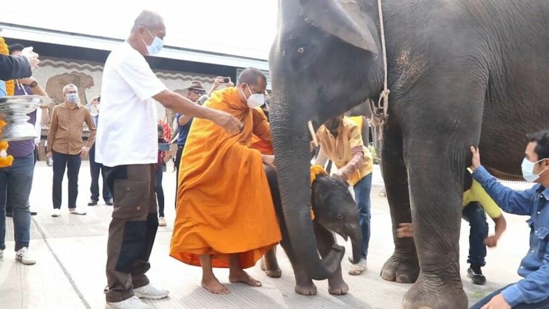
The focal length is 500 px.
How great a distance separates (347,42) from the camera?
281 centimetres

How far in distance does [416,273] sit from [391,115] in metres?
1.42

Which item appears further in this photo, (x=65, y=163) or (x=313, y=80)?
(x=65, y=163)

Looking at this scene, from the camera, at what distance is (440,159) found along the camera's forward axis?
2.78 m

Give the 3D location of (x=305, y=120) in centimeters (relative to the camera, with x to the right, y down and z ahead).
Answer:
(18, -20, 294)

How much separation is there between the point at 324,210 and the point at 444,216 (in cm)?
94

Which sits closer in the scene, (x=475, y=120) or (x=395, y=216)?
(x=475, y=120)

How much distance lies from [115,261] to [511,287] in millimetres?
2124

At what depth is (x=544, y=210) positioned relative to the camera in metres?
2.40

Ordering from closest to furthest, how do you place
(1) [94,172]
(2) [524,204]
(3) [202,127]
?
(2) [524,204]
(3) [202,127]
(1) [94,172]

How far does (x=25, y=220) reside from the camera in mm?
4320

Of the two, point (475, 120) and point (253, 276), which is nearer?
point (475, 120)

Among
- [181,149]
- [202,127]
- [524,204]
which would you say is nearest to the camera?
[524,204]

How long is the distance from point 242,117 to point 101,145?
1114 mm

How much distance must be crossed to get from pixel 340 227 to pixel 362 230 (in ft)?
3.19

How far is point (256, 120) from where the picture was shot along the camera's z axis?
4.00 m

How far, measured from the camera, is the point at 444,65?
9.00ft

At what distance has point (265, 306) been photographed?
3242 millimetres

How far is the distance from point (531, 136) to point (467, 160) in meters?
0.39

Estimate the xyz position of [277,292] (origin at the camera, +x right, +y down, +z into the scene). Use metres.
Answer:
(0.02, 0.99, 3.57)

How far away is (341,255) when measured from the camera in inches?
138

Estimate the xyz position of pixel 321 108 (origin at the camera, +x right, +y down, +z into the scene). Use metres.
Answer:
(0.29, -0.28, 3.01)

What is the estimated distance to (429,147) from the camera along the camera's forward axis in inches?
110
